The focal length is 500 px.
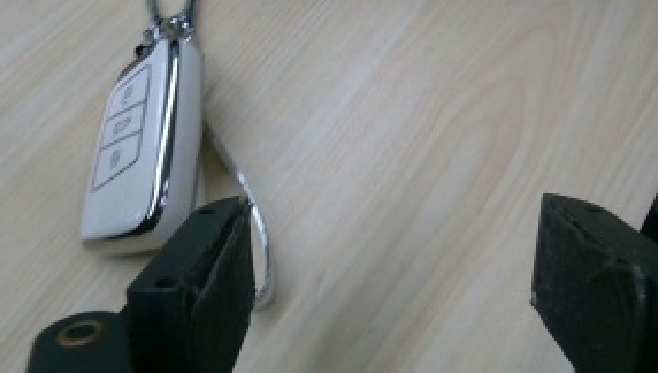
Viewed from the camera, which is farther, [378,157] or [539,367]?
[378,157]

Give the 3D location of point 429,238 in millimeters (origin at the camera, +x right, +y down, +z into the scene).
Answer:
(34, 17, 166)

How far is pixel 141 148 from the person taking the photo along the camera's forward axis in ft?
0.491

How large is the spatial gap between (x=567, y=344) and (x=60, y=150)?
0.173m

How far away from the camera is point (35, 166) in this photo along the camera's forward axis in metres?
0.180

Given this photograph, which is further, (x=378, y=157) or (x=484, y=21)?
(x=484, y=21)

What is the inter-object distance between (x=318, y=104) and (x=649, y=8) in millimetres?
146

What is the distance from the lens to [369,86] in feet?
0.622

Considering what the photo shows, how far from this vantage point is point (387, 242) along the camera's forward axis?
166mm

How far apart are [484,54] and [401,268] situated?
93mm

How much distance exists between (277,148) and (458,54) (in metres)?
0.081

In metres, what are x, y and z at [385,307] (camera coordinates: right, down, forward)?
(0.018, 0.039, 0.158)

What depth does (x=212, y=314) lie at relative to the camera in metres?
0.079

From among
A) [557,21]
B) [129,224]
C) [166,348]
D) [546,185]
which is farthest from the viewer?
[557,21]

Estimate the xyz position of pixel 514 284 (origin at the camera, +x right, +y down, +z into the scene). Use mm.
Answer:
(61, 32, 159)

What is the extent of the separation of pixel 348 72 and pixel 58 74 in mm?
110

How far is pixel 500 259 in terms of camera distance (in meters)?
0.163

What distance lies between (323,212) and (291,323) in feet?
0.125

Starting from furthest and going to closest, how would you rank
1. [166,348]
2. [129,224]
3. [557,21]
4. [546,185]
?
[557,21], [546,185], [129,224], [166,348]

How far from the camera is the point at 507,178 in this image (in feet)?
0.569

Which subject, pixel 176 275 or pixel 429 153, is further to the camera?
pixel 429 153

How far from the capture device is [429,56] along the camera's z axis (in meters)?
0.194

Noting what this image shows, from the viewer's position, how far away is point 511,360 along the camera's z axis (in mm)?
150
